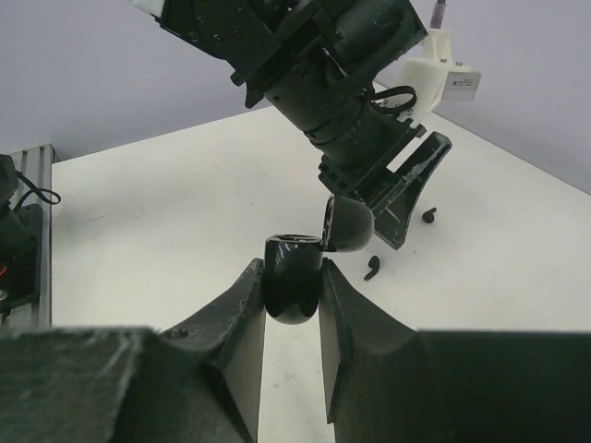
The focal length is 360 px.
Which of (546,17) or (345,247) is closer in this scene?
(345,247)

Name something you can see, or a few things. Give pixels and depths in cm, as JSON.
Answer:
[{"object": "black round charging case", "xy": [293, 277], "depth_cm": 12.1}]

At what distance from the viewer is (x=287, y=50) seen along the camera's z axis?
0.803ft

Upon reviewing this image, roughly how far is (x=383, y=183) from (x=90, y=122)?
0.65 meters

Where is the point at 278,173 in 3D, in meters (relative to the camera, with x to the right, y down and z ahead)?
(-0.030, -0.083, 0.584)

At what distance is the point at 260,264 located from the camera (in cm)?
13.6

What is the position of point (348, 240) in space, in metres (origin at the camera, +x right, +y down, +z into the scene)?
(0.018, 0.006, 0.123)

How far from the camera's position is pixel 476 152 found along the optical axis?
60.9 cm

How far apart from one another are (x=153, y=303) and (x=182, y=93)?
1.687 feet

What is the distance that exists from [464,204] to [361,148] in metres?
0.28

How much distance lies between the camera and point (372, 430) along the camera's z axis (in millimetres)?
61

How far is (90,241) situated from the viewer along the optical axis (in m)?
0.48

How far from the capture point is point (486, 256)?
1.421 feet

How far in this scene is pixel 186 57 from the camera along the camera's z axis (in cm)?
71.7

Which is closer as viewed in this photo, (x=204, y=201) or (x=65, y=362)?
(x=65, y=362)

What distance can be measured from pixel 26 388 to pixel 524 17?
702 mm

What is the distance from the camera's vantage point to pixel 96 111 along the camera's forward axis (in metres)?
0.70

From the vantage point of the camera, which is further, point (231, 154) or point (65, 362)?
point (231, 154)
